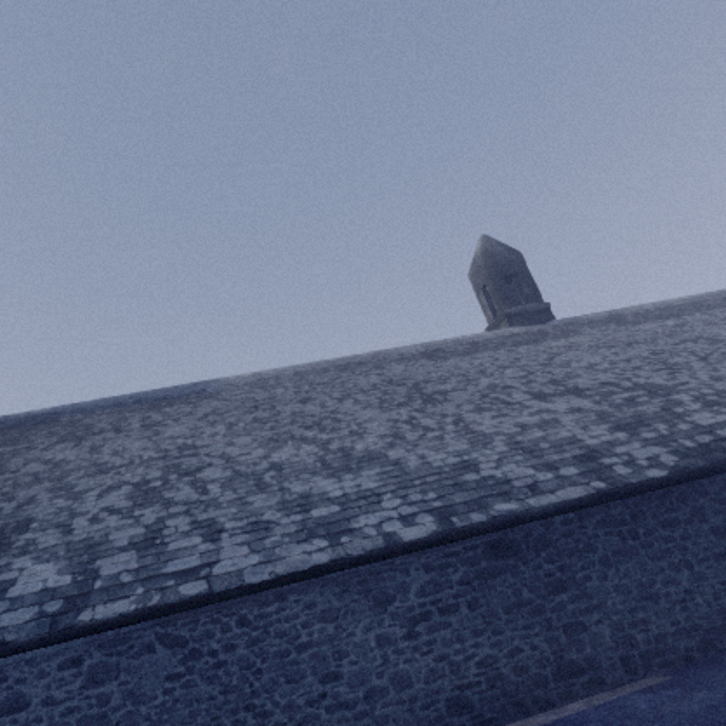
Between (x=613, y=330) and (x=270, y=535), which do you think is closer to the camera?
(x=270, y=535)

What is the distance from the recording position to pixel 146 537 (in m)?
9.30

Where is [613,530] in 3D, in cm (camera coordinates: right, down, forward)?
(431, 299, 1038)

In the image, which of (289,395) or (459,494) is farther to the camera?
(289,395)

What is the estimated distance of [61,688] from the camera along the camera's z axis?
7.18 meters

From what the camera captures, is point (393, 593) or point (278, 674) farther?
point (393, 593)

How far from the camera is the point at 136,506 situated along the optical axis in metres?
10.2

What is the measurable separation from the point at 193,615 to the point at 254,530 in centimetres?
182

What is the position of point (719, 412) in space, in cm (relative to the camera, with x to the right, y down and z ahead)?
(761, 114, 1328)

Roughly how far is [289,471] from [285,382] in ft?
17.5

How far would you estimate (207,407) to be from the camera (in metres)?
14.7

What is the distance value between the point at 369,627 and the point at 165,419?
26.0 ft

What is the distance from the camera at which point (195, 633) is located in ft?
26.0

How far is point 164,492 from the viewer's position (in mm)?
10631

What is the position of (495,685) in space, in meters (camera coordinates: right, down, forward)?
(1.98, 5.00, 8.75)

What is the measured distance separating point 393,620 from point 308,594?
4.60ft

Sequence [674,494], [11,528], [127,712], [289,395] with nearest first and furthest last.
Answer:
[127,712], [11,528], [674,494], [289,395]

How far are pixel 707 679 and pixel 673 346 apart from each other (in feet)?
37.4

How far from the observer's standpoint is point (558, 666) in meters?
9.12

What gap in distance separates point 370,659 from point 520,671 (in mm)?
2385

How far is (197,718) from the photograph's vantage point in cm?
748

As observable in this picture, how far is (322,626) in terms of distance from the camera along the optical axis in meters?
8.44

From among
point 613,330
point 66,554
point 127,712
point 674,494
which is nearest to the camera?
point 127,712
